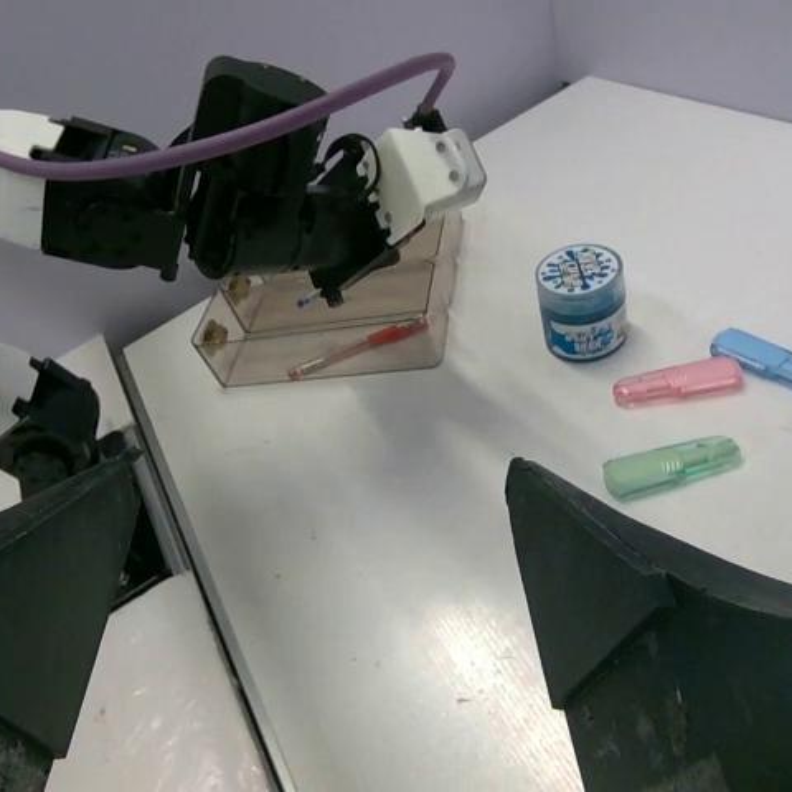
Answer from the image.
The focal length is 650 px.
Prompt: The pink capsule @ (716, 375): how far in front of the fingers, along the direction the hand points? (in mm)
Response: 221 millimeters.

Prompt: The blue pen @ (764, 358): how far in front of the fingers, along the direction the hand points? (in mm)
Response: 227 millimeters.

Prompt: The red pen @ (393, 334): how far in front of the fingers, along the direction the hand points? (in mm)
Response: 324 millimeters.

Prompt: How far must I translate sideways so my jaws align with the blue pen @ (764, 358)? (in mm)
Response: Right: 298 millimeters.

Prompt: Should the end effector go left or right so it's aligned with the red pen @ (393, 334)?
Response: Right.

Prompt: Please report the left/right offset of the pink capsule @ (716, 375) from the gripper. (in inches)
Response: Right: 10.5 inches.

